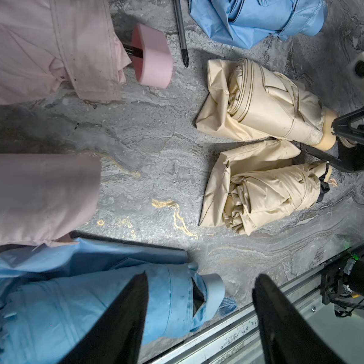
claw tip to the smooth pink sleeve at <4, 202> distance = 0.119 m
